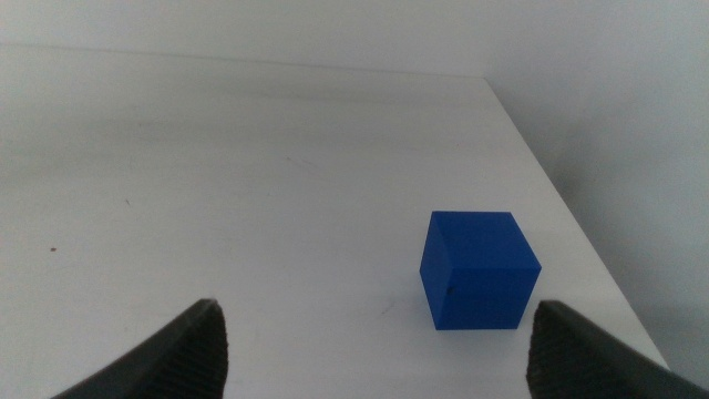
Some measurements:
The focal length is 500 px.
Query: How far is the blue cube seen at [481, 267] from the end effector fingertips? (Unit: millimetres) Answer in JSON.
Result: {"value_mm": 165}
